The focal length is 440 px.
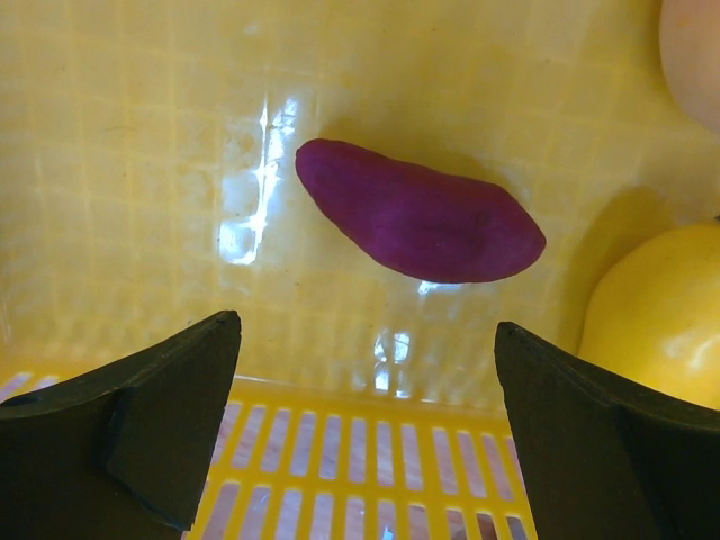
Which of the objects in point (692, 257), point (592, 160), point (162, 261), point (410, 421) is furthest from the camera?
point (410, 421)

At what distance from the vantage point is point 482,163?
209 mm

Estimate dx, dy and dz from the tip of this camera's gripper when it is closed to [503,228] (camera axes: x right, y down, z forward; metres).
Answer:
(0.056, -0.037, 0.029)

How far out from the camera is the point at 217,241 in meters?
0.227

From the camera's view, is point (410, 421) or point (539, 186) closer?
point (539, 186)

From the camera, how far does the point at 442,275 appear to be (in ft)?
0.610

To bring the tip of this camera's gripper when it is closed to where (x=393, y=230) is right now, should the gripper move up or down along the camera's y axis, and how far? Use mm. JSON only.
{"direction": "up", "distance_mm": 36}

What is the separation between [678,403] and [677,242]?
133 millimetres

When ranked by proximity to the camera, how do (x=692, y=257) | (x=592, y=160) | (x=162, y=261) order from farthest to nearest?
(x=162, y=261), (x=592, y=160), (x=692, y=257)

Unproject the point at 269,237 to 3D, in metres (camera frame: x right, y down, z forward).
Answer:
(-0.050, -0.018, 0.226)

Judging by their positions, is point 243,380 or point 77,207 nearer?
point 77,207

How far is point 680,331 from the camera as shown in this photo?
0.591 feet

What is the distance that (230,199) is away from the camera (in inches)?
8.60

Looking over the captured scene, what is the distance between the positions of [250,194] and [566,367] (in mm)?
167

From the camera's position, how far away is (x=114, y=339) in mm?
251

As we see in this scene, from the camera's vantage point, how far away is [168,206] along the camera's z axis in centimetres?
22.0

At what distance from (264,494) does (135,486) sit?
0.132 metres

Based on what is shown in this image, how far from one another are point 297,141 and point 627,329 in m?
0.172

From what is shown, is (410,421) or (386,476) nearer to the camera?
(386,476)

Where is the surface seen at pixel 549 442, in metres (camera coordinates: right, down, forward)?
(0.043, 0.040, 0.103)

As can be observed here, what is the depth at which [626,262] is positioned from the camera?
8.00 inches

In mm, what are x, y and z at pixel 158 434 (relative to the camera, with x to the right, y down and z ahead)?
(-45, 35, 94)

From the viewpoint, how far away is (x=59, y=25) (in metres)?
0.190

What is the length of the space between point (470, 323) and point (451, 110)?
0.111 m

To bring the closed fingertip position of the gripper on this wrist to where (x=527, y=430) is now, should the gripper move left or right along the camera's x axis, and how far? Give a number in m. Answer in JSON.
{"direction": "right", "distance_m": 0.044}

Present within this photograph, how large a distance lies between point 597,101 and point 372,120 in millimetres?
102

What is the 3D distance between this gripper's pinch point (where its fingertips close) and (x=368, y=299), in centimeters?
8.8
